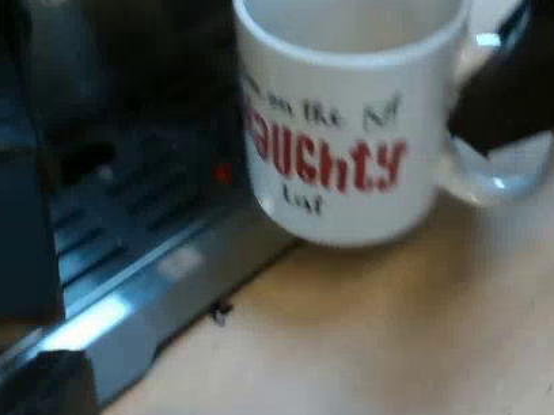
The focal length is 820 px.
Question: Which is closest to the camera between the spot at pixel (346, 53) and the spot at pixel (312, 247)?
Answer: Between the spot at pixel (312, 247) and the spot at pixel (346, 53), the nearer to the camera turns out to be the spot at pixel (346, 53).

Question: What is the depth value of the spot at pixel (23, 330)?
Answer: Along the camera's viewing axis, the spot at pixel (23, 330) is 0.192 m out.

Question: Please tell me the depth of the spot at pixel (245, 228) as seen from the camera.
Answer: The z-distance from the camera to the spot at pixel (245, 228) is 0.383 m.

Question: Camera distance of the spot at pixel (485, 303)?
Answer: The picture puts the spot at pixel (485, 303) at a depth of 0.413 m.

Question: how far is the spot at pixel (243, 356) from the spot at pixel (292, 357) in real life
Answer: The segment joining the spot at pixel (292, 357) and the spot at pixel (243, 356) has a length of 0.024 m.

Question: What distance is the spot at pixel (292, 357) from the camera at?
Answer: The range from the camera to the spot at pixel (292, 357) is 0.395 m.

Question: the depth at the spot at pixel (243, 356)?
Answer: Relative to the camera, the spot at pixel (243, 356) sits at a depth of 0.396 m.

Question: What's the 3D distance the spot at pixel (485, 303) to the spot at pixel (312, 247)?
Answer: The spot at pixel (485, 303) and the spot at pixel (312, 247) are 0.094 m apart.

